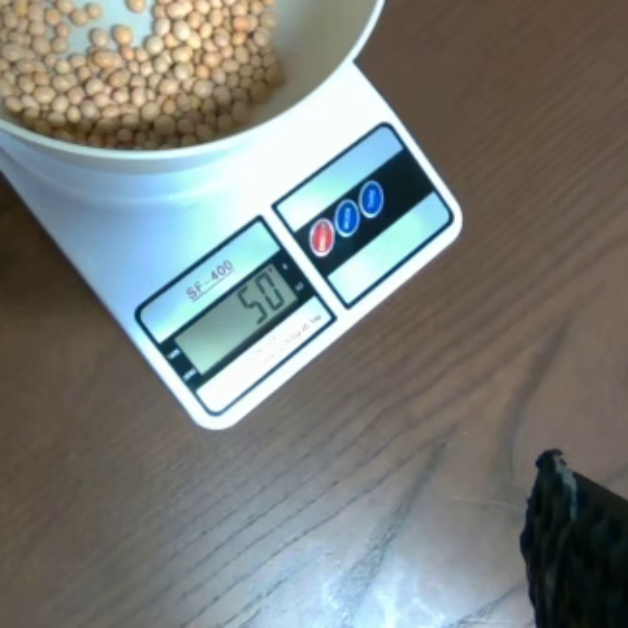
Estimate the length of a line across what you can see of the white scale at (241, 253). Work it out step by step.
Physical size ≈ 15.0 cm
Edge pixels: (88, 280), (360, 72)
Apparent size = √((360 - 88)² + (280 - 72)²) = 342 px
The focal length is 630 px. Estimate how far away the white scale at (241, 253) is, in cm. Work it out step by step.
Distance = focal length · physical size / apparent size = 630 · 15.0 / 342 = 27.6 cm
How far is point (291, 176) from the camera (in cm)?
26.7
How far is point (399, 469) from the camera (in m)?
0.274
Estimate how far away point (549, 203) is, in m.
0.306
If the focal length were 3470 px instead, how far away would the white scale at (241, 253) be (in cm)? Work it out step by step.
Distance = focal length · physical size / apparent size = 3470 · 15.0 / 342 = 152.2 cm
